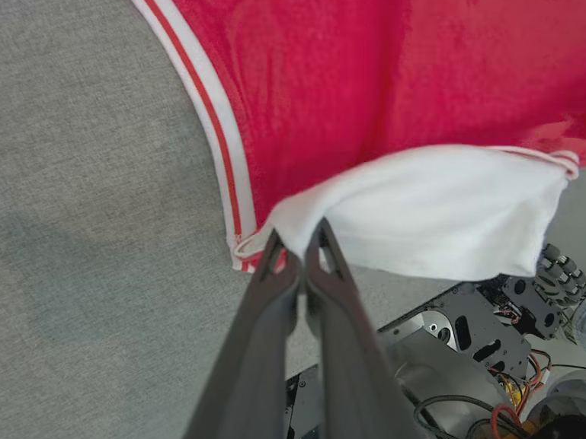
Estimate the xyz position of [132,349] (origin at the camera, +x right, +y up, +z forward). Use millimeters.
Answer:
(-85, -70, 200)

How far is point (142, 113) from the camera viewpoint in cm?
17.1

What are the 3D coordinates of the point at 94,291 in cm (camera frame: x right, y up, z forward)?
(-9.8, -3.6, 18.3)

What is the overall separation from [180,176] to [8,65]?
0.277 ft

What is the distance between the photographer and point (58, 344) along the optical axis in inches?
7.25

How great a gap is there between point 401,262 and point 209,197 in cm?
10.4

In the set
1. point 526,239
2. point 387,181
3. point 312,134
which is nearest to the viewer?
point 387,181

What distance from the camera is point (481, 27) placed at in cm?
22.1

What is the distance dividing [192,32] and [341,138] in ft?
0.309

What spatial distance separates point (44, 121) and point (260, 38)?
105 millimetres

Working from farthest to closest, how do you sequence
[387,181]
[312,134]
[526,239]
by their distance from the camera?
[312,134] → [526,239] → [387,181]

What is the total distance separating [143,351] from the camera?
202 millimetres

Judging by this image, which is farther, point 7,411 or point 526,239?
point 7,411

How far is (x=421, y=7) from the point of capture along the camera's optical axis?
20.0 cm

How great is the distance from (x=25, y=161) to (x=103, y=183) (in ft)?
0.107

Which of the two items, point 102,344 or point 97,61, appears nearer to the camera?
point 97,61

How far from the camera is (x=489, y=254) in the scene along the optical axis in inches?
5.72

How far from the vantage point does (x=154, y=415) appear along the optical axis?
217 millimetres

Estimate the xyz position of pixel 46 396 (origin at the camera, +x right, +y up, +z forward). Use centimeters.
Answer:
(-12.6, -9.1, 18.9)

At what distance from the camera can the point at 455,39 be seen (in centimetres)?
21.6

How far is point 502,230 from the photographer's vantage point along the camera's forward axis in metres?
0.146

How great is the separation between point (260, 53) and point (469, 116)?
13.8cm

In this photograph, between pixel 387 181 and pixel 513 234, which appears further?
pixel 513 234
